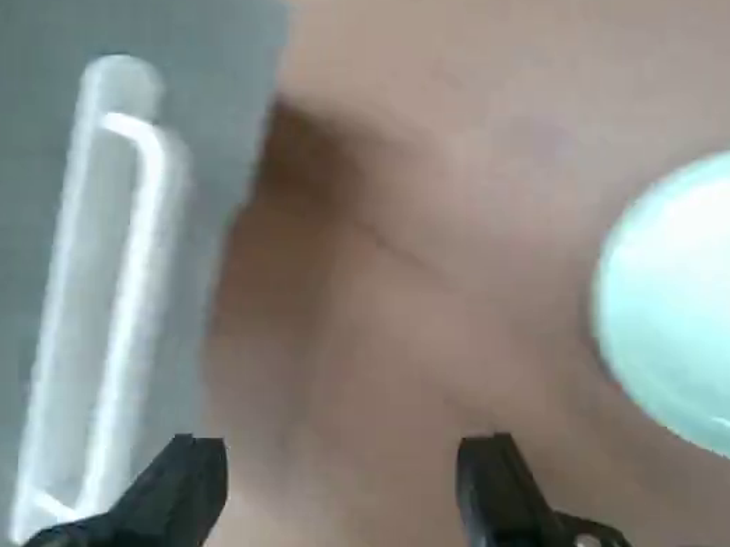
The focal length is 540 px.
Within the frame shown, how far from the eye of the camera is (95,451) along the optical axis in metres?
0.214

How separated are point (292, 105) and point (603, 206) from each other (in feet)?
0.870

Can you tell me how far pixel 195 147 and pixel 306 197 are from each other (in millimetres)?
218

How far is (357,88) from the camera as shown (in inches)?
17.19

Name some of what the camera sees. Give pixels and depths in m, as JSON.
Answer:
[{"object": "handle", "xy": [104, 300], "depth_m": 0.218}, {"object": "mint plate", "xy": [726, 305], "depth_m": 0.329}]

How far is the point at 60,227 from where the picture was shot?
0.204 m

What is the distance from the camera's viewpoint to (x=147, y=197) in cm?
19.5

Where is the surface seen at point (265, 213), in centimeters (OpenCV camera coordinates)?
(-8.9, -5.4, 48.5)

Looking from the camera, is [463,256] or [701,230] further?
[463,256]

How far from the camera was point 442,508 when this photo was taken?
1.391 ft

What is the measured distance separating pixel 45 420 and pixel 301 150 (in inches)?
12.07

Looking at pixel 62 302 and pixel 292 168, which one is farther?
pixel 292 168

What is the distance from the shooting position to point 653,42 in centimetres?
33.9

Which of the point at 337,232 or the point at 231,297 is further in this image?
the point at 231,297

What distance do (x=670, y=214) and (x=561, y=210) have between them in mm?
68

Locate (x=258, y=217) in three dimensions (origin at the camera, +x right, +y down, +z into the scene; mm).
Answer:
(-96, -50, 489)

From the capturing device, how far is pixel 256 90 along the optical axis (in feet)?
0.901

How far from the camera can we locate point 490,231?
0.394 metres
